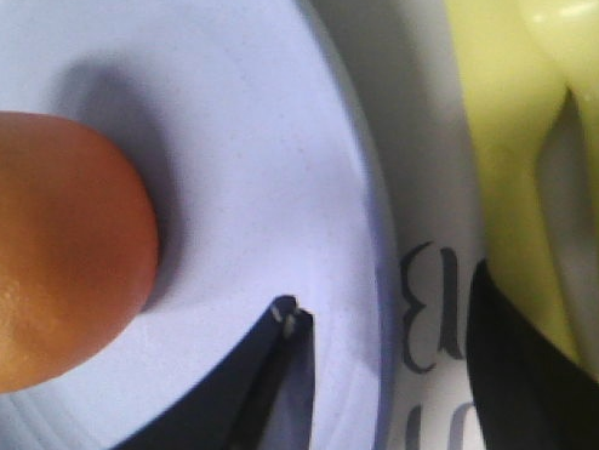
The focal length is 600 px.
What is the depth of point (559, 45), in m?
0.109
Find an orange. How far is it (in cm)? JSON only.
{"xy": [72, 215], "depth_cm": 13.4}
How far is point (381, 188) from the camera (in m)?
0.134
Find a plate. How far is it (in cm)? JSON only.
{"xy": [150, 23], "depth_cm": 16.2}
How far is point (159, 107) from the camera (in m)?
0.165
